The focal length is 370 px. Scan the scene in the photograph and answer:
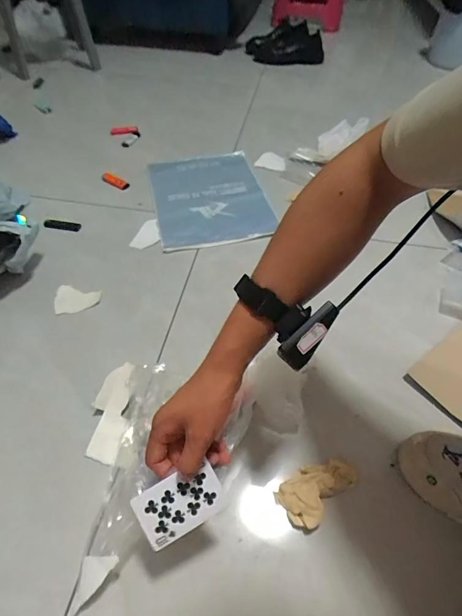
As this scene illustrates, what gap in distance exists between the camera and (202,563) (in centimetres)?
42.7

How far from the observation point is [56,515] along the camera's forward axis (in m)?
0.466

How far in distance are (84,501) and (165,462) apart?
174 millimetres

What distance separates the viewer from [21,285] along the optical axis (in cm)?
68.9

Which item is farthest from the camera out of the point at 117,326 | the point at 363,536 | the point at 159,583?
the point at 117,326

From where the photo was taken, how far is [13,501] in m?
0.474

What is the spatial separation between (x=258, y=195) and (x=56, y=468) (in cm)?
68.5

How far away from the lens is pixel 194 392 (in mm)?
371

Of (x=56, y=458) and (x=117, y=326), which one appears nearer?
(x=56, y=458)

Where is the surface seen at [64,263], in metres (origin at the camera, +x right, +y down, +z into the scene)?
(-0.335, -0.089, 0.746)

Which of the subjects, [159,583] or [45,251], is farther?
[45,251]

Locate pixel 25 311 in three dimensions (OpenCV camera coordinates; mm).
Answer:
(-368, 7, 665)

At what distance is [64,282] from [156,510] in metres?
0.481

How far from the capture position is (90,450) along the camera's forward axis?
500mm

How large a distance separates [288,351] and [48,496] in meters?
0.377

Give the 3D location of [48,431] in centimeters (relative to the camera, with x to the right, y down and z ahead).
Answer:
(-26.2, 17.8, 53.2)

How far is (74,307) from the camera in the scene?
0.662 m

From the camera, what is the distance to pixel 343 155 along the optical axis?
34.4cm

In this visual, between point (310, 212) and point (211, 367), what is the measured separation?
17.7cm

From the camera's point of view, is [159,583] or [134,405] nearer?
[159,583]

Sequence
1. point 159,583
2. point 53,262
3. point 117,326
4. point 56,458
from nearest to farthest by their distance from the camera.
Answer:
point 159,583 → point 56,458 → point 117,326 → point 53,262

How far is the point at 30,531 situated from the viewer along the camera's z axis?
0.453 meters
